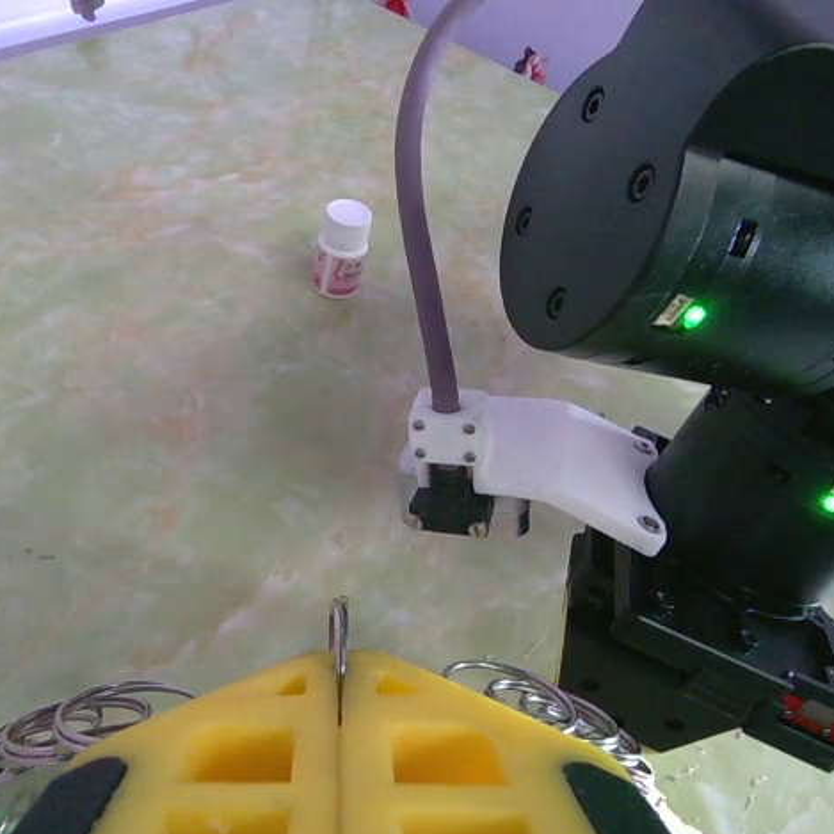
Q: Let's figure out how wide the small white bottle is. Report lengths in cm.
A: 2.6 cm
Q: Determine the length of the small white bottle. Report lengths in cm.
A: 5.5 cm
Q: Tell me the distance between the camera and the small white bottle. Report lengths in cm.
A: 38.4 cm
